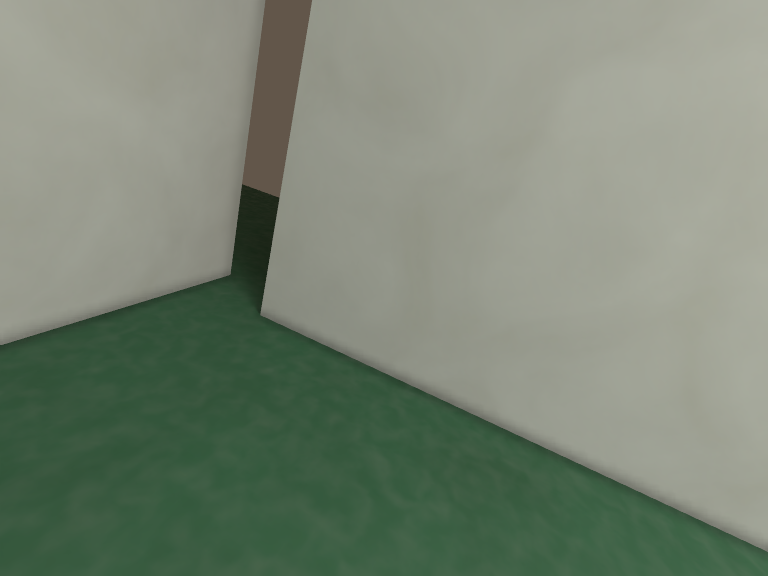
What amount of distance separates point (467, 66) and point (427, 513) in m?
0.865

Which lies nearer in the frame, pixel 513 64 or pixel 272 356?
pixel 513 64

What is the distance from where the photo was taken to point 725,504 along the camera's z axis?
2.659ft

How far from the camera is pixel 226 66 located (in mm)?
1008

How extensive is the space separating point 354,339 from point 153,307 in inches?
21.76

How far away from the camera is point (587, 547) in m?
0.694

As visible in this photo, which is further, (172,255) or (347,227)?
(172,255)

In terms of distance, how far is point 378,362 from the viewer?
1.034 m

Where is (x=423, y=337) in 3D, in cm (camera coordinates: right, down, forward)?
(10.1, 12.6, 96.6)

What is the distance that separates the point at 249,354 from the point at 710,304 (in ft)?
3.288

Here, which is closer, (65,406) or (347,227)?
(65,406)

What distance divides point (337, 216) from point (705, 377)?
0.873 meters

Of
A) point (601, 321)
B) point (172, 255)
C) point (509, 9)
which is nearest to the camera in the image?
point (509, 9)

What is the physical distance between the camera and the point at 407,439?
825mm

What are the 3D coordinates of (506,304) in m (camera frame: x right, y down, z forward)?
(0.282, 0.038, 0.869)

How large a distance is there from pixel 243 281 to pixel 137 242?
396 mm

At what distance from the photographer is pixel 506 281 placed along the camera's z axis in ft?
2.810

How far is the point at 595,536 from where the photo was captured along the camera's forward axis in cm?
72.2

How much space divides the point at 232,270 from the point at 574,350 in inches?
44.55

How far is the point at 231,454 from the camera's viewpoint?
0.674 m

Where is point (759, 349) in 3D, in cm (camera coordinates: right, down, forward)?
(71.4, 11.7, 72.0)

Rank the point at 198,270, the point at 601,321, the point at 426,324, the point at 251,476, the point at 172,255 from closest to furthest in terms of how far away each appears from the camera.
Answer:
the point at 251,476 < the point at 601,321 < the point at 426,324 < the point at 172,255 < the point at 198,270

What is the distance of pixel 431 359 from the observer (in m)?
0.974
